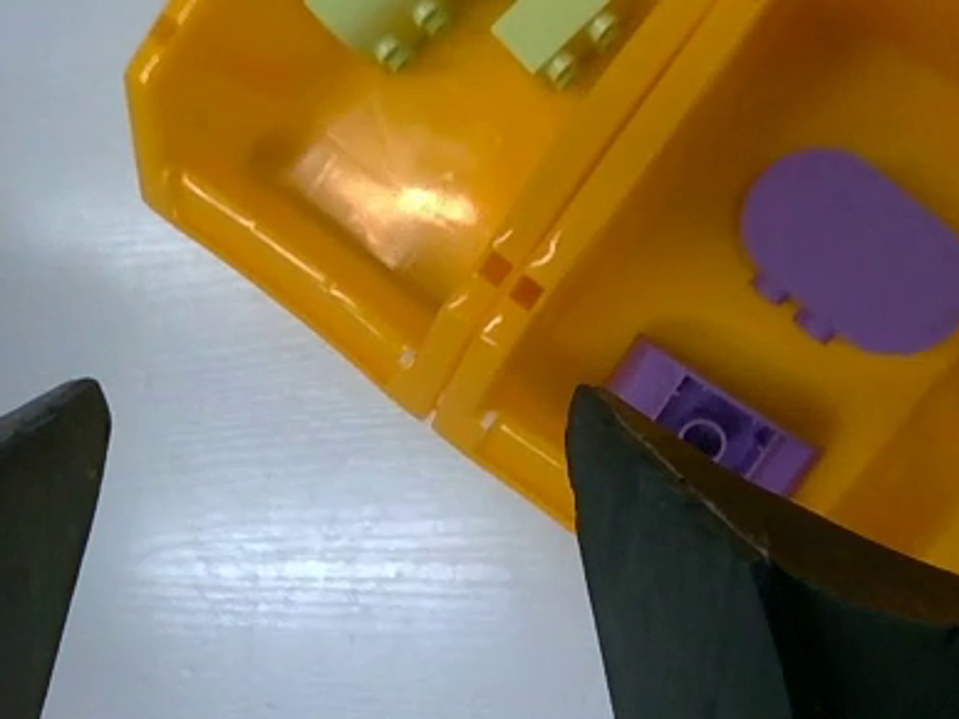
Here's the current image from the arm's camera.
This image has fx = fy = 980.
<question>Across the image, toward the orange-yellow compartmented plastic tray at (x=372, y=194), which way does the purple lego at (x=878, y=273) need to go? Left or right?</question>
<answer>left</answer>
<question>Would a 2.8 cm gap between the fingers be too small for the purple lego at (x=878, y=273)?</question>
<answer>yes</answer>
